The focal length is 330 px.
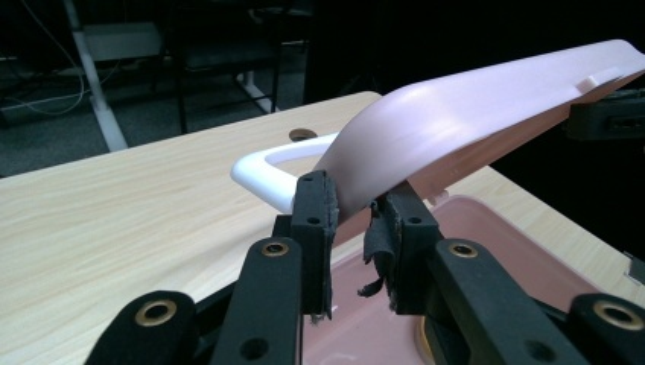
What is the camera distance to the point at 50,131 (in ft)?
4.655

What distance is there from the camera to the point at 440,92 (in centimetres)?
9.3

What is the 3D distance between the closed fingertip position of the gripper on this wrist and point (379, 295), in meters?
0.275

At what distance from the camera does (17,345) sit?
0.272 metres

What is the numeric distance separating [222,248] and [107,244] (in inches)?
4.80

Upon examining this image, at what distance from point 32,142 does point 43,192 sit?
4.287ft

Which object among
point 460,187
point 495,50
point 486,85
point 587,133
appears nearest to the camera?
point 486,85

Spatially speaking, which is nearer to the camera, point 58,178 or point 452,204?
point 452,204

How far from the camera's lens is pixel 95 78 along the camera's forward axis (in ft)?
4.668

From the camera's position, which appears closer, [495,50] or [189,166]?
[189,166]

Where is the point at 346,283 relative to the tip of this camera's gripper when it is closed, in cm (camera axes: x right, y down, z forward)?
(0.8, 6.9, 13.0)

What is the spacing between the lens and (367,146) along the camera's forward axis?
0.304 feet

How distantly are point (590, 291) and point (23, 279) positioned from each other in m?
0.492

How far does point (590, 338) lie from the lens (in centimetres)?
5.3

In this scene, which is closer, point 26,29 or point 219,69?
point 219,69

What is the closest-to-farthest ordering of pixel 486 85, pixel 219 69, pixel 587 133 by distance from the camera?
pixel 486 85
pixel 587 133
pixel 219 69

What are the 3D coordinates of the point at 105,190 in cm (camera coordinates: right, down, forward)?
(-26.8, 1.2, 40.7)

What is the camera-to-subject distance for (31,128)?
1416 mm

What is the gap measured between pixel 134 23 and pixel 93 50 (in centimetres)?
20.8

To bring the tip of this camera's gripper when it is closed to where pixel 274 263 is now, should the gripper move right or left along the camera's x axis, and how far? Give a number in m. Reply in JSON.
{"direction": "left", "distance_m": 0.020}

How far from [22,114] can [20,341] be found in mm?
1674

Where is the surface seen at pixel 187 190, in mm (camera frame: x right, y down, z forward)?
(-173, 12, 428)

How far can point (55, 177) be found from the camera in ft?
1.348

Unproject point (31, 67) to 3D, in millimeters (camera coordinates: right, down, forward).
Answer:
(-1457, -573, 1645)

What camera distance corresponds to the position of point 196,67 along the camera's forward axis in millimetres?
1187

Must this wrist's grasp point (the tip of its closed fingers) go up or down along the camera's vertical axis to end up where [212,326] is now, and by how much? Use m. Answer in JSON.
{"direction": "down", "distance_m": 0.022}

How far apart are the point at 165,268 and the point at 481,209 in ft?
1.042
